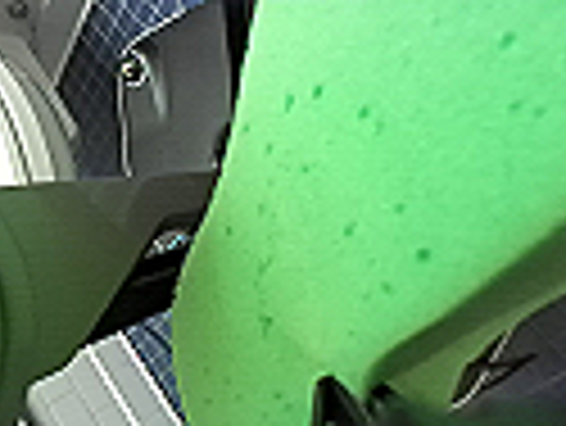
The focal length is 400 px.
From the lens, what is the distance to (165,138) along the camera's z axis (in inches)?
24.70

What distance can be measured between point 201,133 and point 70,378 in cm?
84.2

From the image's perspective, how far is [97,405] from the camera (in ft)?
3.358

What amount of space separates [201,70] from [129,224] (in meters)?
0.447

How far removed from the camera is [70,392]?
101.4 cm

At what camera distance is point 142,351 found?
3.628ft

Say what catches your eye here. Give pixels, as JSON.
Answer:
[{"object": "bright green sponge", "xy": [409, 192]}]

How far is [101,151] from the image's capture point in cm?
104.7

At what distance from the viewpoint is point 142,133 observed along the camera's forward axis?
657mm

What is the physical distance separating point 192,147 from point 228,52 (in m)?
0.145

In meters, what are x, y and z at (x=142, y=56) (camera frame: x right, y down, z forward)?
(-0.221, -0.247, 0.622)

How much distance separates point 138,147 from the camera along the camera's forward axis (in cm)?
66.3

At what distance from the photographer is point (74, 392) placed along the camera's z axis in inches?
40.12

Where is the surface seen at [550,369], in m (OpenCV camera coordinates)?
(0.353, 0.207, 0.520)

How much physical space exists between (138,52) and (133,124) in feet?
0.378
